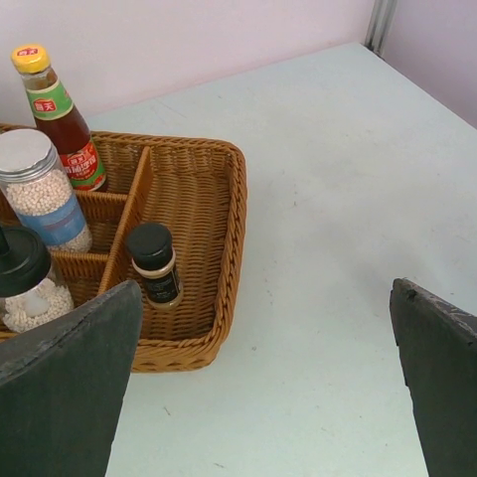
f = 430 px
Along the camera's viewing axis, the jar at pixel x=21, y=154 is 37.9 centimeters out.
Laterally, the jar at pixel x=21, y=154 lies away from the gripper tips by 22.0 centimeters left.
